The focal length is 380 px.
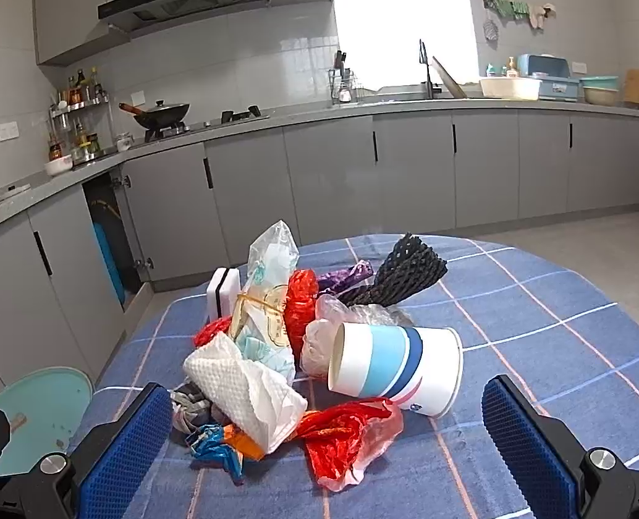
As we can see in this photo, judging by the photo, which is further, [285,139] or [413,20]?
[413,20]

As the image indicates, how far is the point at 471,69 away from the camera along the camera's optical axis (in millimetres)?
2238

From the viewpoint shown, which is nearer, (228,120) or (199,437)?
(199,437)

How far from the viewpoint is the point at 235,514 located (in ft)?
0.677

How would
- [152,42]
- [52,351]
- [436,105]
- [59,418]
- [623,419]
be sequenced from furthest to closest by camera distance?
1. [152,42]
2. [436,105]
3. [52,351]
4. [59,418]
5. [623,419]

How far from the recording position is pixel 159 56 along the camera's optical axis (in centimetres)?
197.7

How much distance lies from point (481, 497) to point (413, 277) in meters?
0.202

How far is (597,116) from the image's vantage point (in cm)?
185.6

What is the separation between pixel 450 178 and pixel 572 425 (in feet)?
6.089

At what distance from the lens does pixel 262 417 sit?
243 millimetres

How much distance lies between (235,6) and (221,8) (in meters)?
0.083

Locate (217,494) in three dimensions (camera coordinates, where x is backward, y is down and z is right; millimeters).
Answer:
(-223, 162, -72)

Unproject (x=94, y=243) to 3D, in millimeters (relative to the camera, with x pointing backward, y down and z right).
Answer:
(-1351, -74, -904)

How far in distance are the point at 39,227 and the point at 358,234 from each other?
149.1 cm

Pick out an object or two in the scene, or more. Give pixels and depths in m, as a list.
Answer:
- white box [225, 291]: 0.408 m
- teal bin [41, 414]: 0.401 m
- tied plastic bag [267, 296]: 0.319 m
- white paper towel [245, 389]: 0.255 m
- wok [162, 112]: 1.773 m
- blue checked cloth [545, 315]: 0.364 m

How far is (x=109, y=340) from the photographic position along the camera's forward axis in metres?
1.355

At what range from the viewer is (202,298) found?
0.502 meters

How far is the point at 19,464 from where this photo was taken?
0.344m
